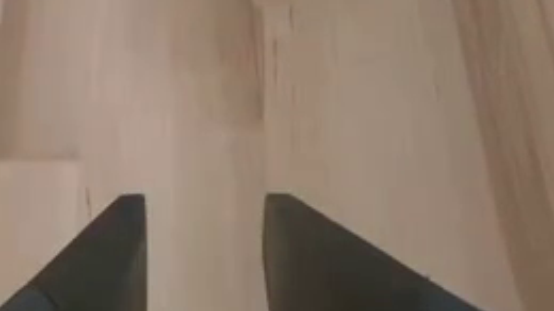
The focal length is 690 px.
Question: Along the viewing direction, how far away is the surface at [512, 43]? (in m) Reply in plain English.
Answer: About 0.400 m from the camera.

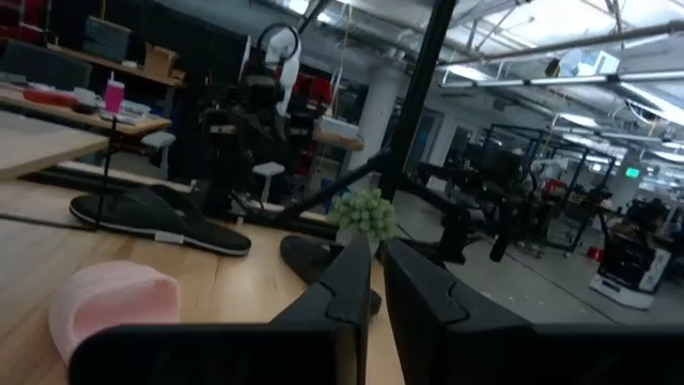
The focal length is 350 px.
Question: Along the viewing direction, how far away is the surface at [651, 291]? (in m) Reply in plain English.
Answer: About 3.793 m from the camera.

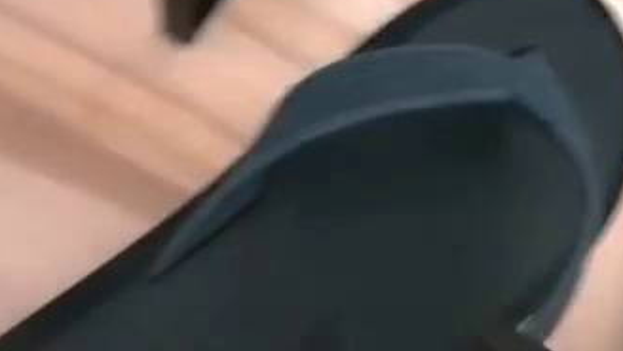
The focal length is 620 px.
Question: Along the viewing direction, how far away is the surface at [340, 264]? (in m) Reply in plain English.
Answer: About 0.174 m from the camera.

